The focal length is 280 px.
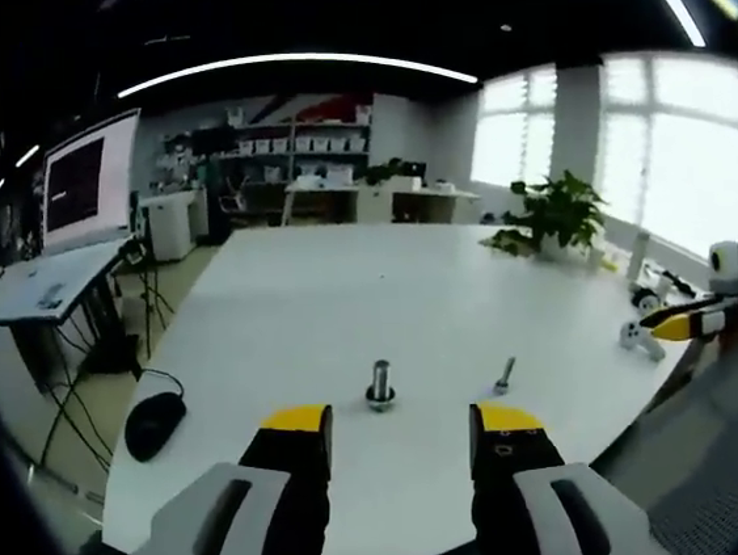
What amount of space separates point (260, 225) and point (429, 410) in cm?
460.3

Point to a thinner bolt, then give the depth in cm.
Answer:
[504,377], 32.4 cm

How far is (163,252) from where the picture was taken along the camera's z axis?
277.8 centimetres

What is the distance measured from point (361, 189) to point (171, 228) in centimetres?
239.7

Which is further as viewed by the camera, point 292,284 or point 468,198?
point 468,198

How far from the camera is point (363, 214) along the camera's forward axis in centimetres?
319.2

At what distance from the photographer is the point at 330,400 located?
0.325 m

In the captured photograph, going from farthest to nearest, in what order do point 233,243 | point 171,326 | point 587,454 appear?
1. point 233,243
2. point 171,326
3. point 587,454

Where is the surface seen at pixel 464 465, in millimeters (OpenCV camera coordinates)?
(97, 200, 234)

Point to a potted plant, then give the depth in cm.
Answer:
[556, 213], 77.9 cm

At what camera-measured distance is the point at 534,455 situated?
0.059m

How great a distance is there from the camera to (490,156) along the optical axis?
3.634m

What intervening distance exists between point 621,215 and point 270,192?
559.7cm

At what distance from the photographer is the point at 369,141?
5.167 metres

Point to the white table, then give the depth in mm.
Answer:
(327,305), 552 mm

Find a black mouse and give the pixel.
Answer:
(154, 423)

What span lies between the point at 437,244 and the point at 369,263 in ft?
1.105

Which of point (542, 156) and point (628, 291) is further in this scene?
point (542, 156)

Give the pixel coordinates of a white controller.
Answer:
(635, 335)

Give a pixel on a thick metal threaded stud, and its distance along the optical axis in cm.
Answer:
(380, 386), 30.1 cm

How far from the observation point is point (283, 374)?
364mm

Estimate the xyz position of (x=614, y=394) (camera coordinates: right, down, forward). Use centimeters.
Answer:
(38.9, 18.9, 28.5)

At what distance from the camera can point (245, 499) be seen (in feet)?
0.150
